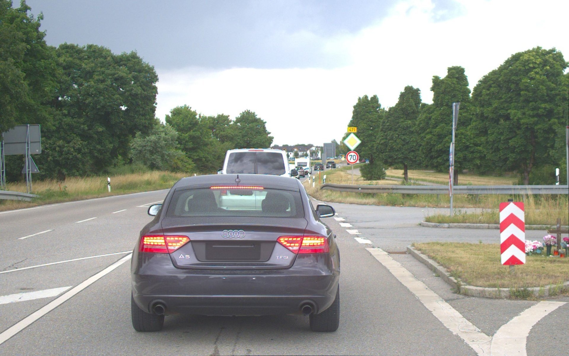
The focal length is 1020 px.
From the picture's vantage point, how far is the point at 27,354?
26.6 ft

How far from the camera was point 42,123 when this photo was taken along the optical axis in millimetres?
53406

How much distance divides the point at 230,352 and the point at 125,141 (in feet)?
212

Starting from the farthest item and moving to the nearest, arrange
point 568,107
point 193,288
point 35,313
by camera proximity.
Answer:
point 568,107 → point 35,313 → point 193,288

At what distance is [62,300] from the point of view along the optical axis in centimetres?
1121

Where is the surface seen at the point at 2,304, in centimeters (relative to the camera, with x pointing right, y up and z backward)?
(-300, -138, -1090)

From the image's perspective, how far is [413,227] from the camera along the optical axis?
991 inches

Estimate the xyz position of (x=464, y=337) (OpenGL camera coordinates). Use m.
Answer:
(1.61, -1.43, -8.99)

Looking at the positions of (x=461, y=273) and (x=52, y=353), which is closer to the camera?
(x=52, y=353)

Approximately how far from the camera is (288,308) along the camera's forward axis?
802cm

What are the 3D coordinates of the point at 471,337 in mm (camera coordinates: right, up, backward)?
(1669, -1429, -8969)

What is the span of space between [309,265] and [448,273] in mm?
5593

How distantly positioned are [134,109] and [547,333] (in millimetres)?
64211

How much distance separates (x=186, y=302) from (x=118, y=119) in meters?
64.4

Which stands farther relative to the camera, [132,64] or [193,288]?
[132,64]

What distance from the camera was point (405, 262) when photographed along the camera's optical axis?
1577 cm

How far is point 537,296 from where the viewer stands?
11.2m

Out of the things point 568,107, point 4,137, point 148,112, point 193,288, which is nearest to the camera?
point 193,288

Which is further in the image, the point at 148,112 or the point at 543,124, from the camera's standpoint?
the point at 148,112

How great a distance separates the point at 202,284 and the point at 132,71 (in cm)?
6426

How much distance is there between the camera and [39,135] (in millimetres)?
45724

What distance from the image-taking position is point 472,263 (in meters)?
14.1

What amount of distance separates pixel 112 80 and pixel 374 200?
34.2 metres
